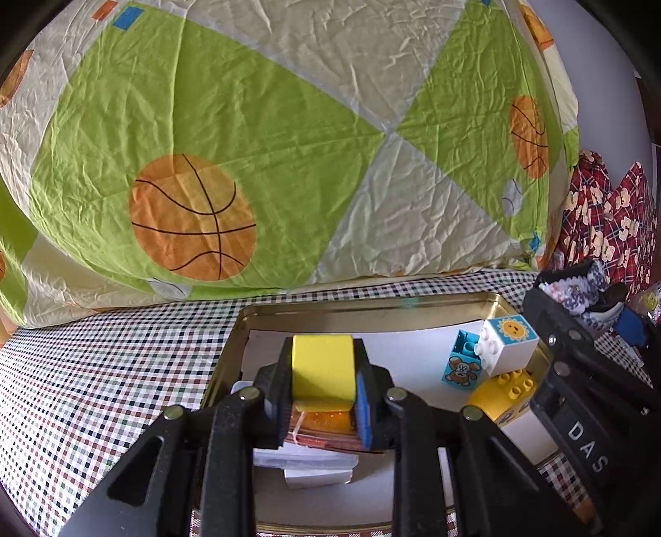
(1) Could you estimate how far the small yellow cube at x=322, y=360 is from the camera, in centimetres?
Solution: Roughly 9.3 centimetres.
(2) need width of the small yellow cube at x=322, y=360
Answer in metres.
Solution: That'd be about 0.024 metres.
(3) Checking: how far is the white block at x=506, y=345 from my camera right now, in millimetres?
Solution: I'd say 133 millimetres.
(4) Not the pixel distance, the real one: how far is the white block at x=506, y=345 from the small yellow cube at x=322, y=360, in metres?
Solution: 0.130 metres or so.
